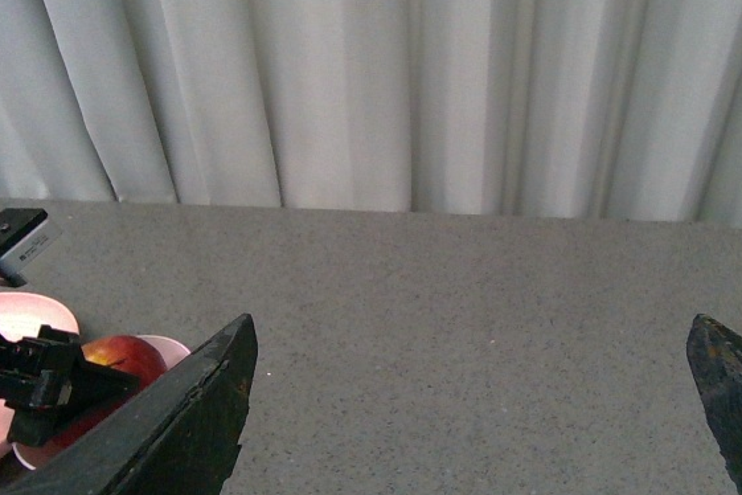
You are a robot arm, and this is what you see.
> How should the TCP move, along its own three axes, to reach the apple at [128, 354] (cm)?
21.6 centimetres to the left, 20.7 centimetres down, 19.5 centimetres forward.
